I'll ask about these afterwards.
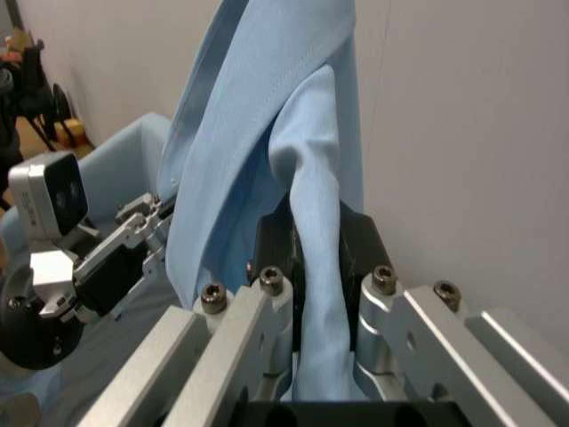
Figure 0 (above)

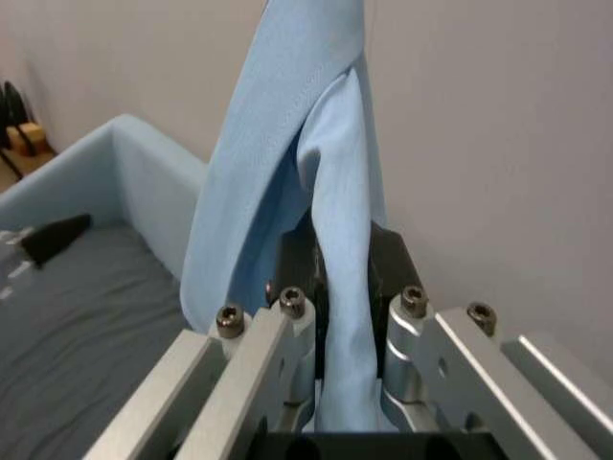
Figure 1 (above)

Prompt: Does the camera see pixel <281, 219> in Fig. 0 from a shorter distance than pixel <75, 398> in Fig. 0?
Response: yes

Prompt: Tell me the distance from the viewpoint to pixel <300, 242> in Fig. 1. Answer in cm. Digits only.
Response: 11.7

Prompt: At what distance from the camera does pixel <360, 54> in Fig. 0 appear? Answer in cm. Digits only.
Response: 61.5

